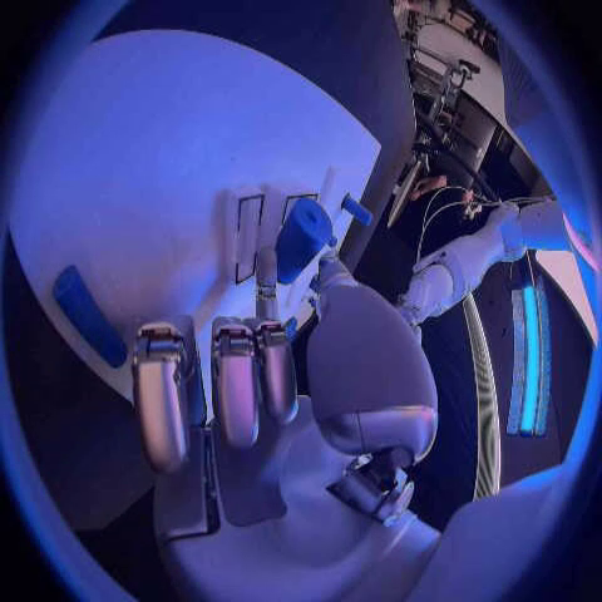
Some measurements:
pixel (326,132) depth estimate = 5 inches
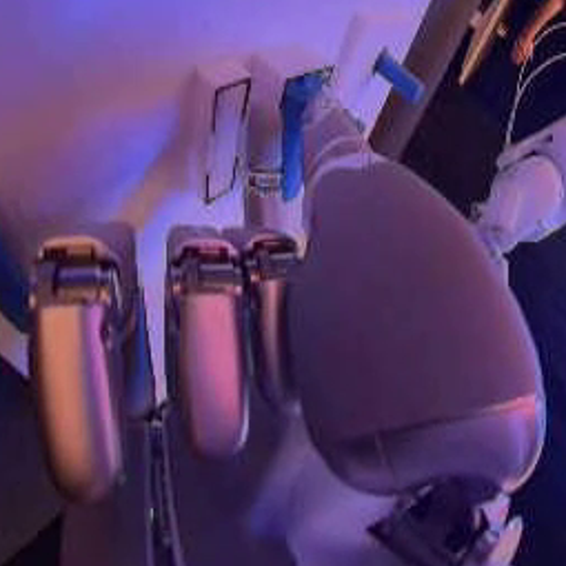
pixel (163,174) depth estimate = 5 inches
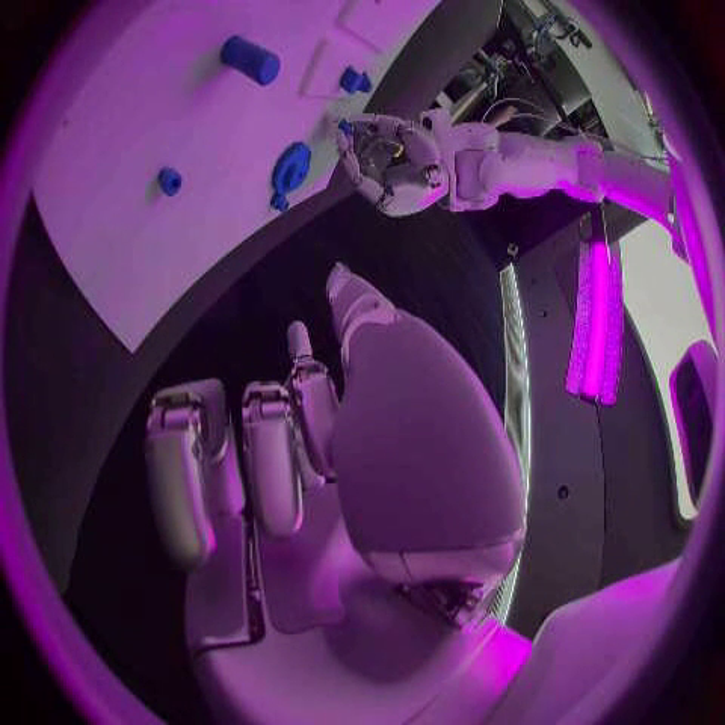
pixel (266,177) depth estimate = 7 inches
